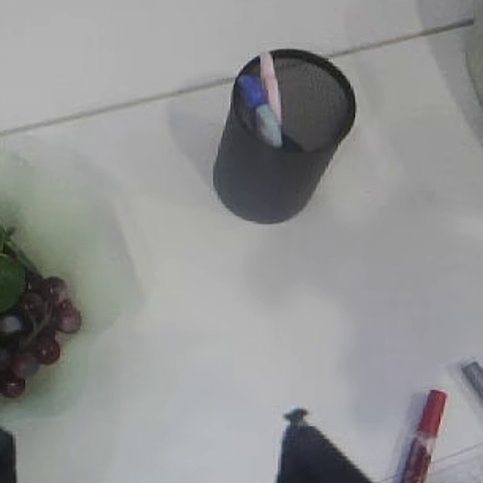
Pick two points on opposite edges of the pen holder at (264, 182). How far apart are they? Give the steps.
Real size ≈ 12.4 cm
Edges: (265, 222), (305, 53)
Apparent size = √((305 - 265)² + (222 - 53)²) = 174 px
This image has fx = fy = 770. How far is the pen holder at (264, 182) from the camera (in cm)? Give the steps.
Distance from the camera = focal length × real size / apparent size = 770 × 12.4 / 174 = 54.9 cm
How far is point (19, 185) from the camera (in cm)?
54.9
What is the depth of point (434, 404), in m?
0.536
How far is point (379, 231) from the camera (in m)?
0.594
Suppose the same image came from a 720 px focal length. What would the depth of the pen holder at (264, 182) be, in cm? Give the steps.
Distance from the camera = focal length × real size / apparent size = 720 × 12.4 / 174 = 51.3 cm
